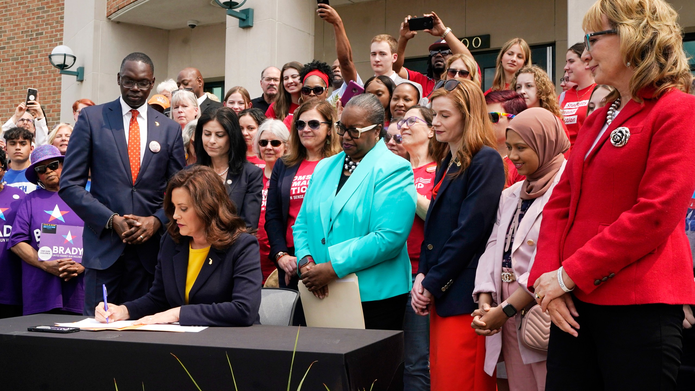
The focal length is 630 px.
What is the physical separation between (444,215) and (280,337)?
117cm

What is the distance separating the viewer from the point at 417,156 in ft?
14.0

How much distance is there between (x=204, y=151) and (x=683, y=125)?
10.2ft

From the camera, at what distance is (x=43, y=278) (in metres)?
4.84

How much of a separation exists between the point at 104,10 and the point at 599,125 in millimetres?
11948

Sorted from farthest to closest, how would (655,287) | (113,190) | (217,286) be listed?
(113,190) > (217,286) > (655,287)

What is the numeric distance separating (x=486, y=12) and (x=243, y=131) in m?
5.85

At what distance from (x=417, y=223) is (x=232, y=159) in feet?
4.30

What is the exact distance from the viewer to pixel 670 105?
192cm

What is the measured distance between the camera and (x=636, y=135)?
1.98 meters

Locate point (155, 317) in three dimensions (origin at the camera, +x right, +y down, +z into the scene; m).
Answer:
(-0.84, 0.53, 2.76)

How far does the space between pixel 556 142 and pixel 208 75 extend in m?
11.1

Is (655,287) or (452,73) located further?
(452,73)

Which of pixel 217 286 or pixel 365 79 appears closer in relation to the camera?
pixel 217 286

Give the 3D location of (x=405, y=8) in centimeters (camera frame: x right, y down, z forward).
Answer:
(96, -309, 1048)

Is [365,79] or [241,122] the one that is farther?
[365,79]

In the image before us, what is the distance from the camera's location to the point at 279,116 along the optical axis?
623cm

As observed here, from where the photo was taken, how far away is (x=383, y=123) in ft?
12.3

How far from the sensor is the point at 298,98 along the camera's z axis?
6.35 meters

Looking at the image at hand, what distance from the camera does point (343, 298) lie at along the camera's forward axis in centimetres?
331

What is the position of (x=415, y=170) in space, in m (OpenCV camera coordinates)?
(0.45, -0.17, 4.17)

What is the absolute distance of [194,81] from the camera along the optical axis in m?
7.63

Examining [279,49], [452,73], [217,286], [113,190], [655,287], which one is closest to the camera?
[655,287]
